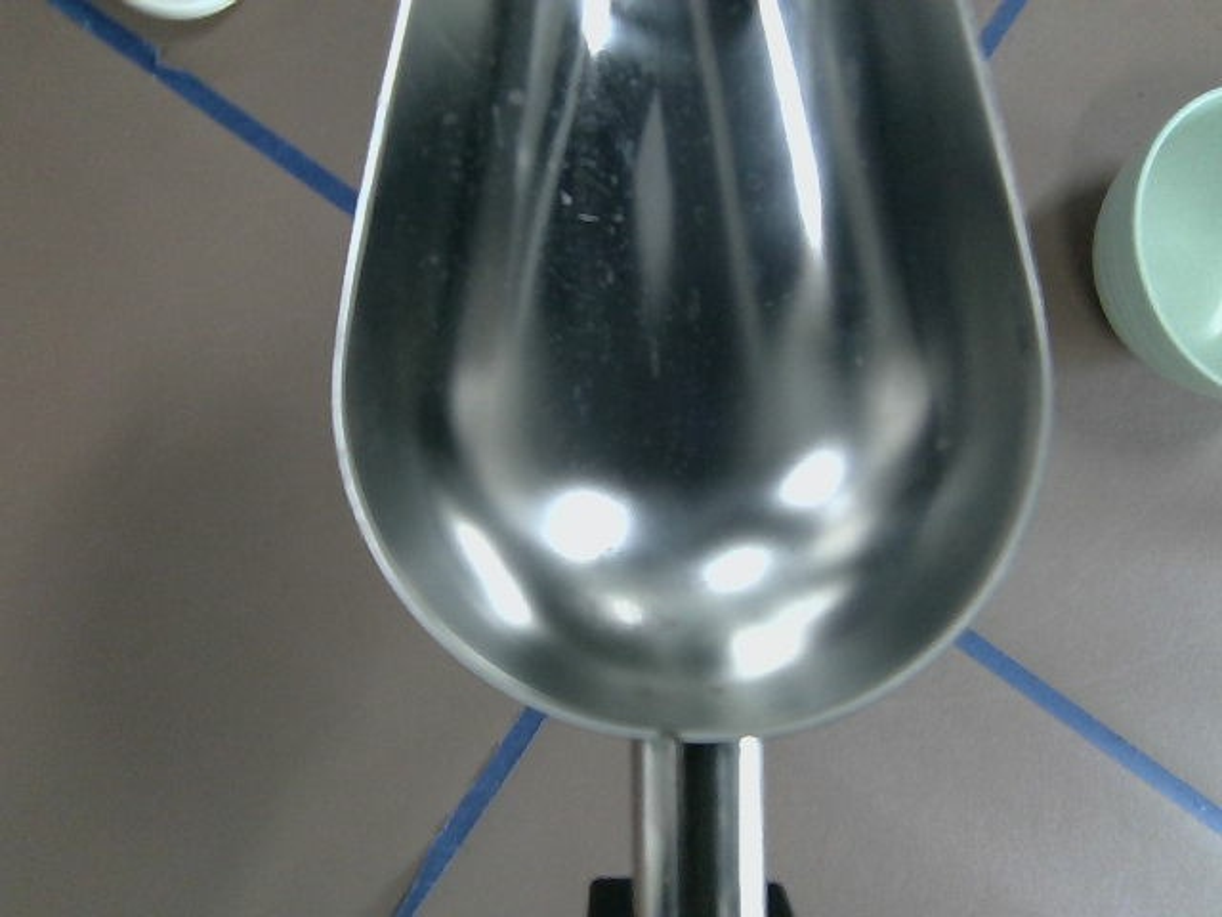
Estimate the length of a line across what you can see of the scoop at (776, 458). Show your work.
Actual span ≈ 8.6 cm
Endpoints: (340, 458), (1037, 458)
Span in pixels = 1037 - 340 = 697 px
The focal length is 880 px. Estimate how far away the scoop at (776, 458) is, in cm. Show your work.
Depth = focal length × actual span / span in pixels = 880 × 8.6 / 697 = 10.9 cm
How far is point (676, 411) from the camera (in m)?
0.116
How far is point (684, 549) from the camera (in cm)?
11.2
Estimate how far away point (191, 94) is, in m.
0.340
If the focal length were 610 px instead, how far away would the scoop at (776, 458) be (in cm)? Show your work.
Depth = focal length × actual span / span in pixels = 610 × 8.6 / 697 = 7.5 cm
